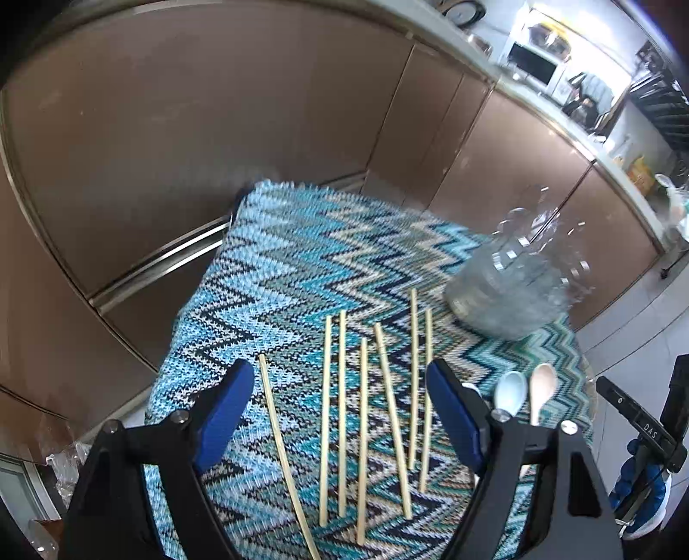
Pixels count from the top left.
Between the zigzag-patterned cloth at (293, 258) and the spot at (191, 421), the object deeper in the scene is the zigzag-patterned cloth at (293, 258).
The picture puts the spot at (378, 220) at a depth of 357 millimetres.
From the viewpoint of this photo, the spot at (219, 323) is 226 millimetres away.
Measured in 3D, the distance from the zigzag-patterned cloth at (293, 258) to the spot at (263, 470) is 214 millimetres.
